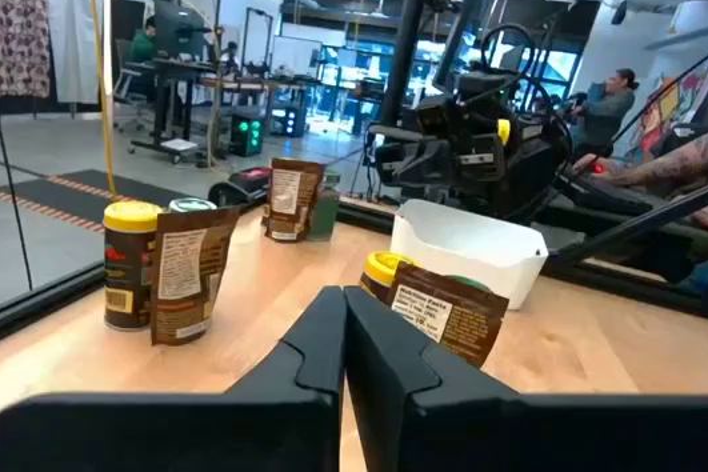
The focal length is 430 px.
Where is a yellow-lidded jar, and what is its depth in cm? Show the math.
Location: (131, 216)
Edges: (133, 202), (133, 330)
Span in pixels = 330 - 202 = 128 px
True span ≈ 11.3 cm
Distance from the camera = focal length * true span / span in pixels = 430 * 11.3 / 128 = 38.0 cm
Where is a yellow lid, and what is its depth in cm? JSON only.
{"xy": [380, 267], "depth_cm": 33.4}
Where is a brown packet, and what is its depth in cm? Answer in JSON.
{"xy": [194, 232], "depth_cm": 35.2}
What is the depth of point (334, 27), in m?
4.74
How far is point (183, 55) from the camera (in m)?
3.80
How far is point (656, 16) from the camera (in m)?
4.48
